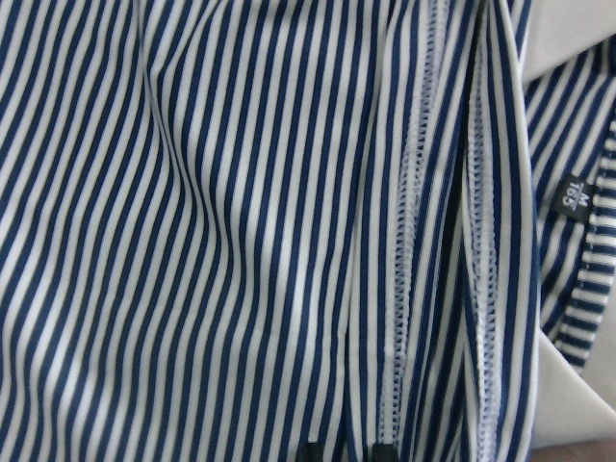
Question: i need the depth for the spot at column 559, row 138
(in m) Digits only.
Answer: 0.160

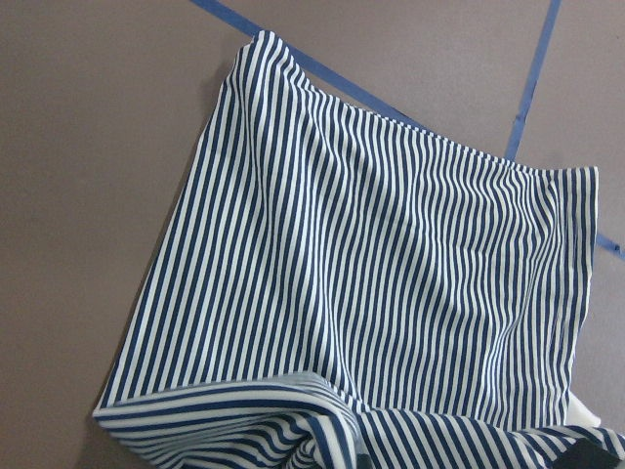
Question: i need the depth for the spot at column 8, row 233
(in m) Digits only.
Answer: 0.244

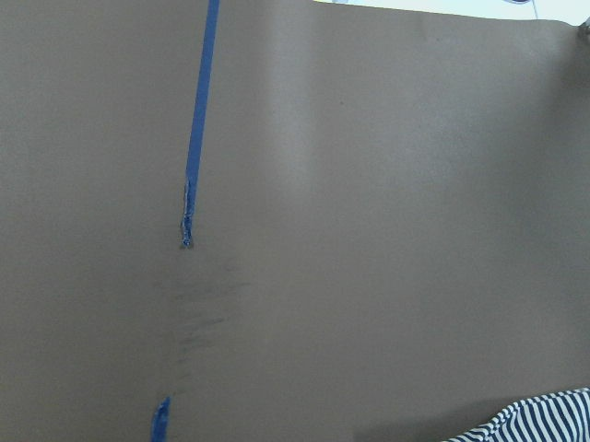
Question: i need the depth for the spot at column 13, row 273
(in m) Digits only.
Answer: 0.299

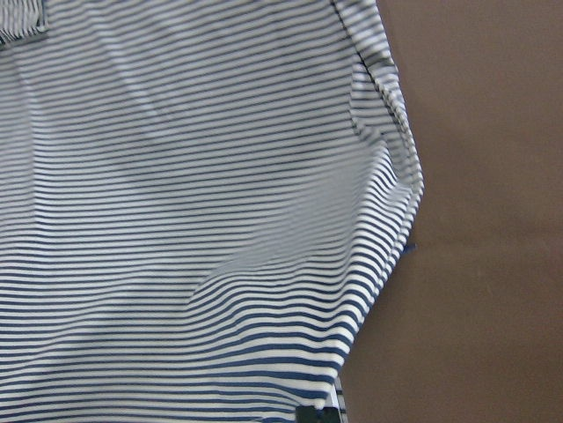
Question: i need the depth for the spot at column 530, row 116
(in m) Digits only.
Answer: 0.281

